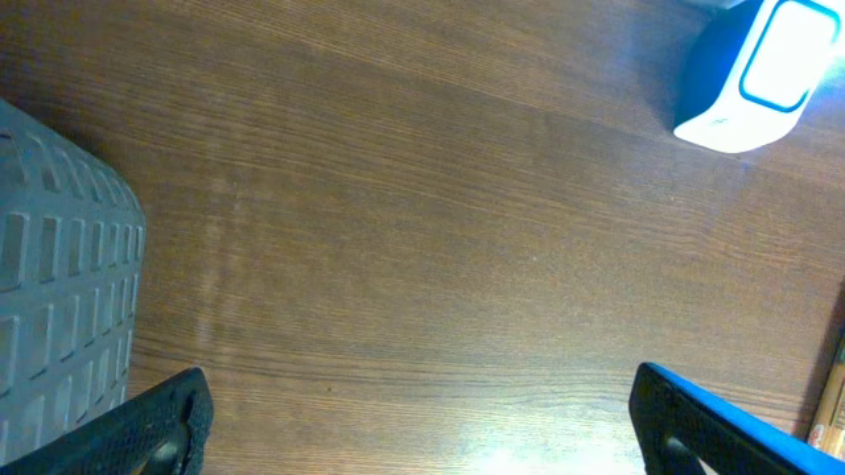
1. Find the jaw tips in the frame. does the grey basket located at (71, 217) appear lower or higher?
Higher.
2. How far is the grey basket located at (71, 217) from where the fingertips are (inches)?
7.3in.
